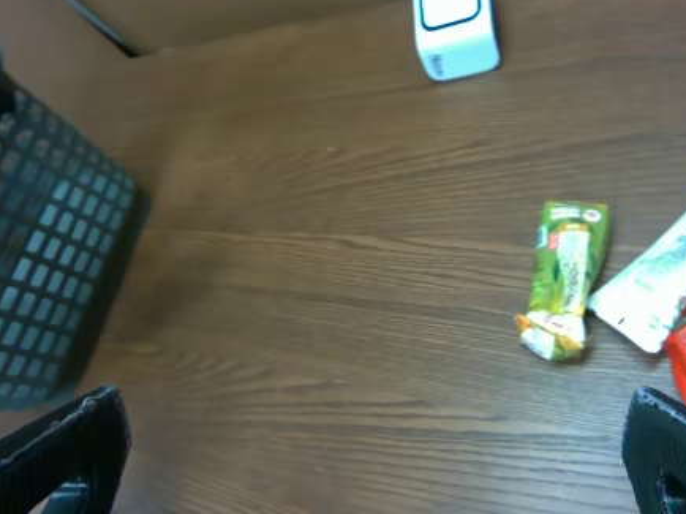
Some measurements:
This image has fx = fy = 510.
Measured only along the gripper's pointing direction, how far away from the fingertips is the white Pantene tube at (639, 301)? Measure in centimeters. 27.0
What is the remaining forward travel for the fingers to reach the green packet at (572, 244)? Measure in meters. 0.315
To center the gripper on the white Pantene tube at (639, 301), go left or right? right
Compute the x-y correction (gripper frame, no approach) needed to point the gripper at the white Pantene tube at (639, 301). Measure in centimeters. 20.7 to the right / 14.8 down
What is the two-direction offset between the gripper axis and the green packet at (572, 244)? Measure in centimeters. 16.6 to the right / 12.0 down
